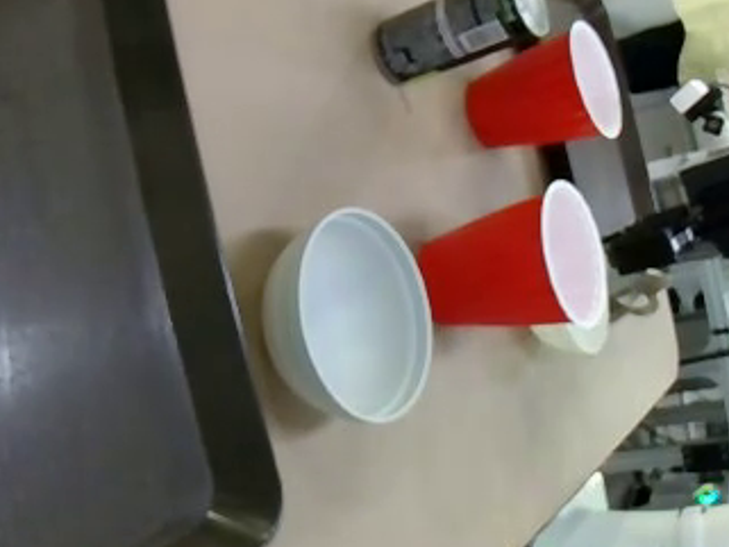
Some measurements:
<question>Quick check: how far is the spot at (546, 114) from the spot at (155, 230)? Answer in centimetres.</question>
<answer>~32 cm</answer>
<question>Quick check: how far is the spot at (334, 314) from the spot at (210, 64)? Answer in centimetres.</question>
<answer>~15 cm</answer>
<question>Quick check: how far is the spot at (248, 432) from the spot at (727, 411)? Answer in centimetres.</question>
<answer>~228 cm</answer>
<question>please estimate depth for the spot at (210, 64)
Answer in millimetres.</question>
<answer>~425 mm</answer>
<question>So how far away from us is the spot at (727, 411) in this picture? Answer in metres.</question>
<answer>~2.31 m</answer>
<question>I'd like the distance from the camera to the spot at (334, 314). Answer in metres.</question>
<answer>~0.46 m</answer>
